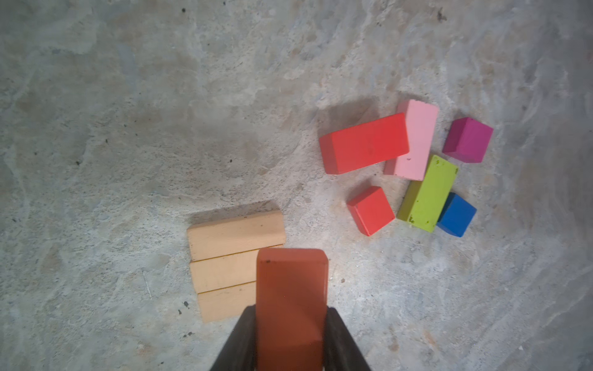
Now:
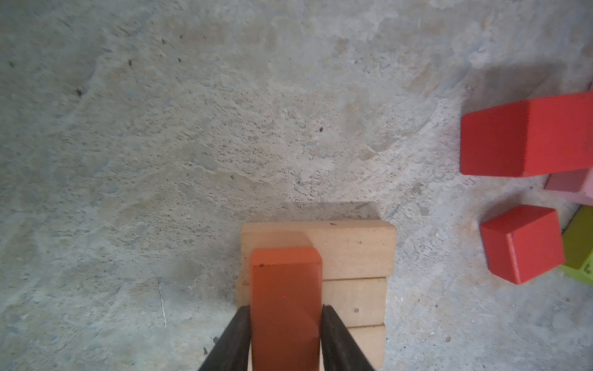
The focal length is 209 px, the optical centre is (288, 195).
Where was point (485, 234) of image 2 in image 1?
[350, 208]
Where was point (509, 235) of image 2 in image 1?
[355, 206]
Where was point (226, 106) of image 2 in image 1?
[169, 156]
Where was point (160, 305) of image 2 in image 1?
[145, 286]
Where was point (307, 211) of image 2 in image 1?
[231, 212]
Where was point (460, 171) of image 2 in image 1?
[325, 171]
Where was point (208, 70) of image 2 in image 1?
[154, 137]
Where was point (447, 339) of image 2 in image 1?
[342, 281]
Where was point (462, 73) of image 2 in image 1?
[313, 113]
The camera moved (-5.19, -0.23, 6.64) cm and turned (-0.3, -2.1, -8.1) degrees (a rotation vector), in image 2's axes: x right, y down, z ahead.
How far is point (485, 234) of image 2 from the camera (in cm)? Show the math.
In image 1: (350, 208)
Lens distortion: small
Corrected for the turn = (350, 208) rotated by (0.3, 2.1, 8.1) degrees = (356, 216)
Shift in x = 356 - 485 = -129 px
Pixels from centre = 356 - 288 = 68 px
Depth = (focal length · move right - pixels from centre · move ahead) / shift = (209 · (-5.19) - 68 · 6.64) / (-129) = (-1084.71 - 451.52) / (-129) = -1536.23 / (-129) = 11.9 cm
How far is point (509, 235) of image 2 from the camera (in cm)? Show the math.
In image 1: (355, 206)
Lens distortion: small
Corrected for the turn = (355, 206) rotated by (0.3, 2.1, 8.1) degrees = (361, 215)
Shift in x = 361 - 509 = -148 px
Pixels from centre = 361 - 288 = 73 px
Depth = (focal length · move right - pixels from centre · move ahead) / shift = (209 · (-5.19) - 73 · 6.64) / (-148) = (-1084.71 - 484.72) / (-148) = -1569.43 / (-148) = 10.6 cm
